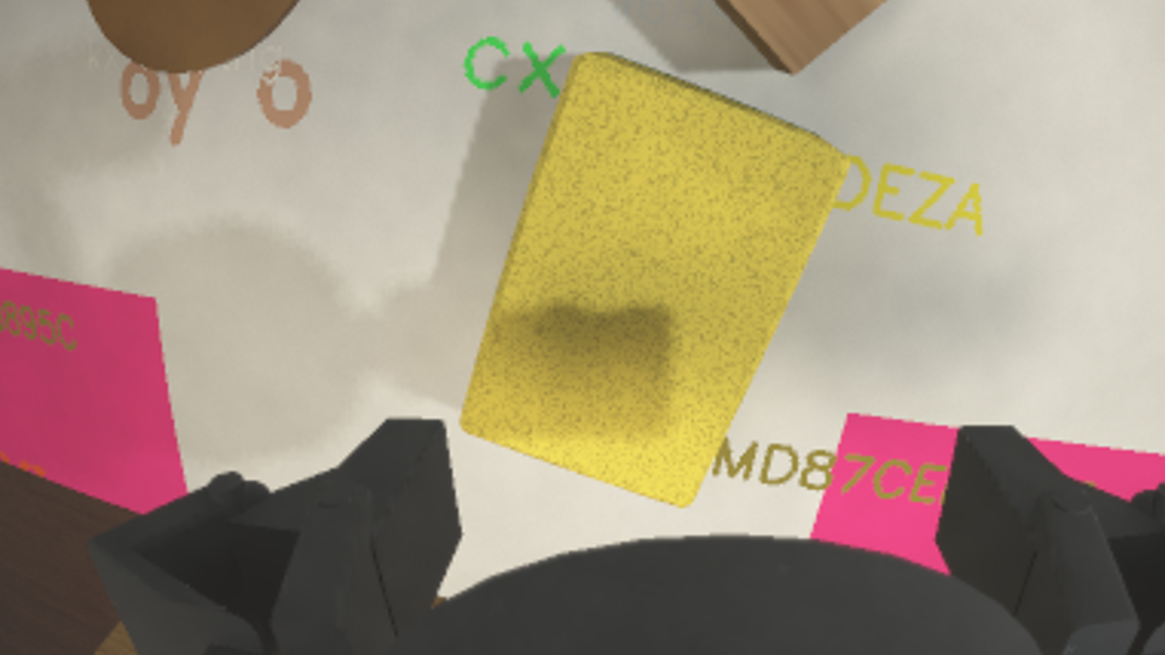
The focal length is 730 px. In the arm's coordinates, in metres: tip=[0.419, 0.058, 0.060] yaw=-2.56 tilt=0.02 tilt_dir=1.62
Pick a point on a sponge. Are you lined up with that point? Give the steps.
Sponge: at (646, 276)
Where the gripper would land: (700, 309)
Gap right in the picture ≈ -0.012 m
Gap up in the picture ≈ 0.008 m
Picture right, in the arm's axes = (cos(yaw), sin(yaw)) = (cos(-2.56), sin(-2.56)) = (-0.836, -0.549)
Picture up, in the arm's axes = (-sin(yaw), cos(yaw)) = (0.549, -0.836)
Move = gap right × picture right + gap up × picture up = -0.012 × (-0.836, -0.549) + 0.008 × (0.549, -0.836) = (0.014, 0.000) m
New position = tip + move = (0.419, 0.058) + (0.014, 0.000) = (0.433, 0.058) m
Distance to move = √(0.014² + 0.000²) = 0.014 m
Lined up (within 0.02 m)? 0.014 < 0.02, so yes
